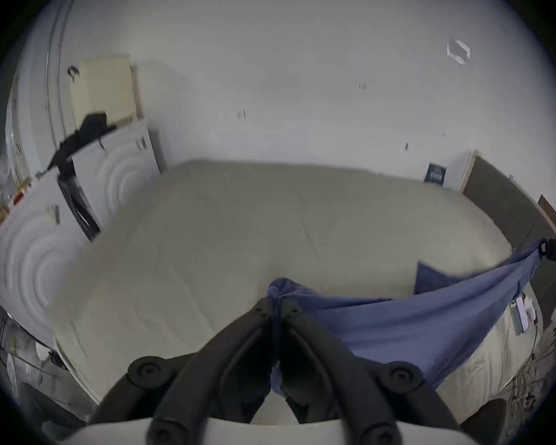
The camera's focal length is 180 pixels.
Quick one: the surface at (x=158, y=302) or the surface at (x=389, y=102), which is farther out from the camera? surface at (x=389, y=102)
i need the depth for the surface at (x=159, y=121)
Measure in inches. 35
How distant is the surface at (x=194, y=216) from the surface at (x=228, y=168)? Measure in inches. 17
